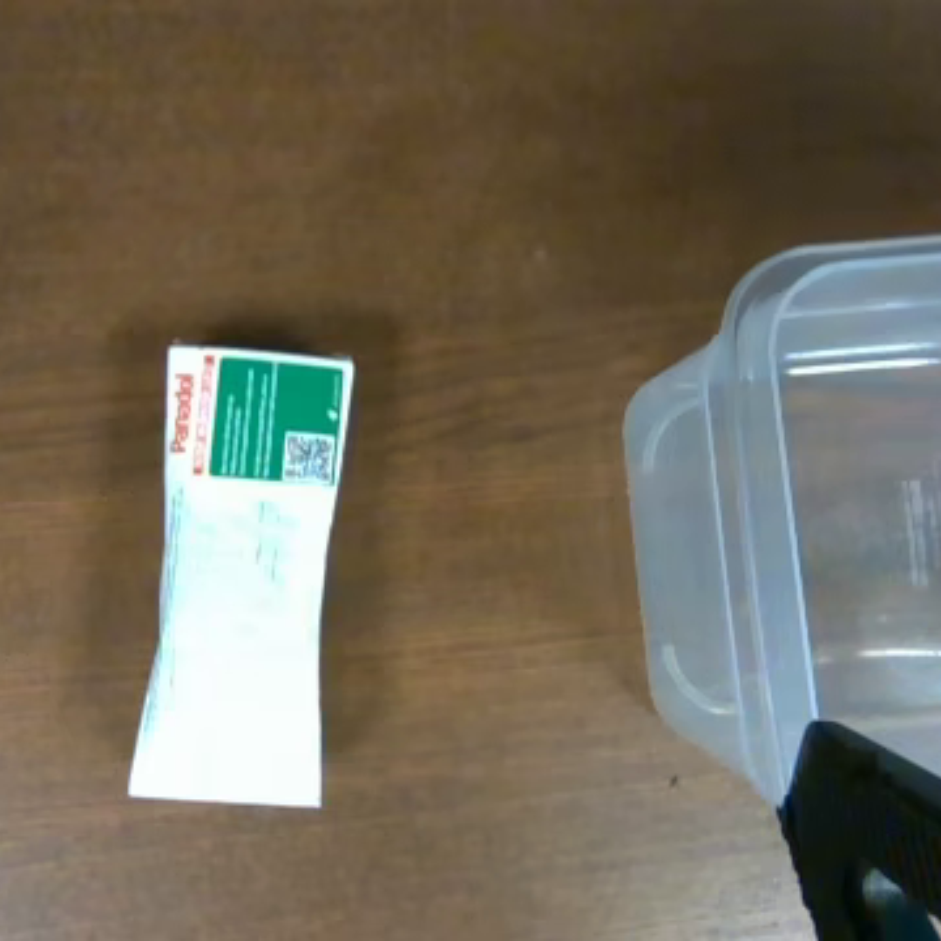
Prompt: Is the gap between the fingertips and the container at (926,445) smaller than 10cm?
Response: no

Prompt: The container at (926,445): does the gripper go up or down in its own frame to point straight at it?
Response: down

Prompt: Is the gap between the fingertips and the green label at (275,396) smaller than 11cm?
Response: no

